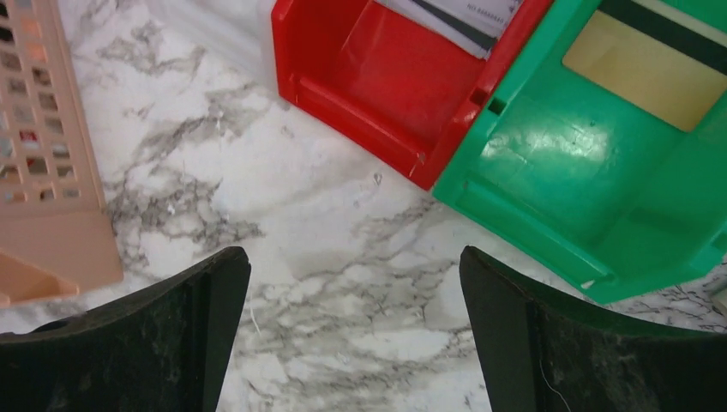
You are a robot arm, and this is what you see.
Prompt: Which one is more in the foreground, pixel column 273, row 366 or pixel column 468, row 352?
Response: Pixel column 468, row 352.

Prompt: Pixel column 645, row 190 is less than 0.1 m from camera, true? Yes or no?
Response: No.

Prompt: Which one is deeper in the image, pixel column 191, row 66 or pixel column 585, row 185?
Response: Pixel column 191, row 66.

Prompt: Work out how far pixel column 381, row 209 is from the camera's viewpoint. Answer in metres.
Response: ~0.273 m.

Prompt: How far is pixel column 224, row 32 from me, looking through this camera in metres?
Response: ~0.287 m.

